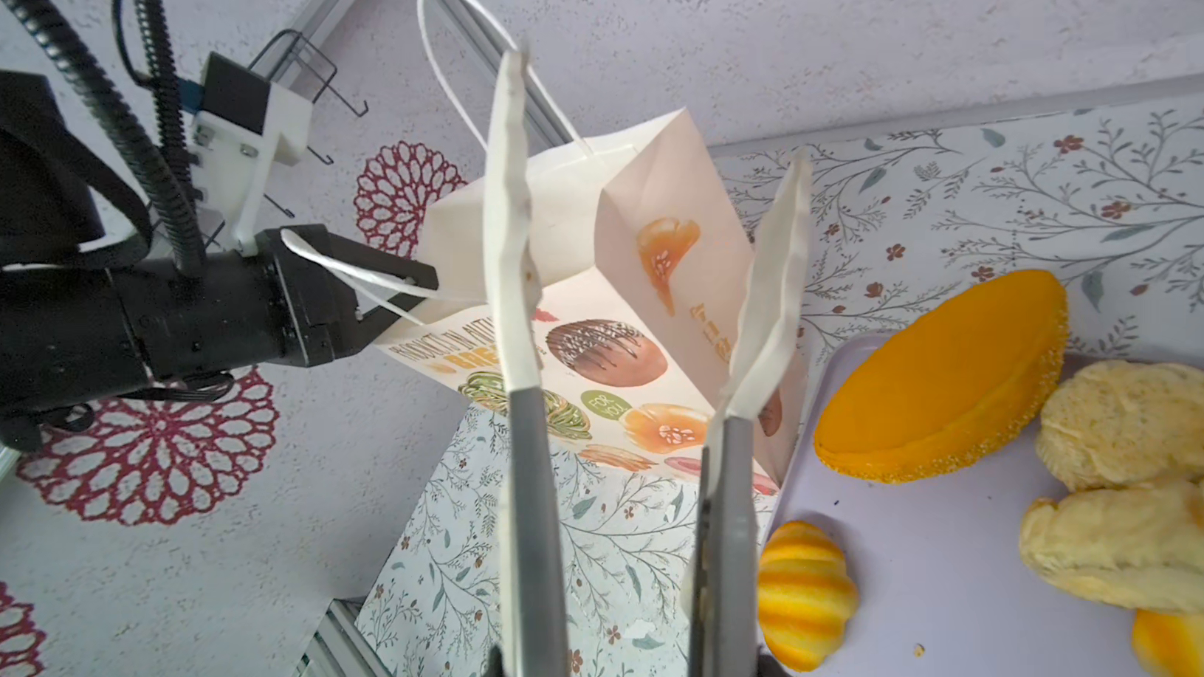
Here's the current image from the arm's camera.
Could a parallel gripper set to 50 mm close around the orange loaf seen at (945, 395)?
No

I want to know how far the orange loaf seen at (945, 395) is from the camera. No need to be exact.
317 mm

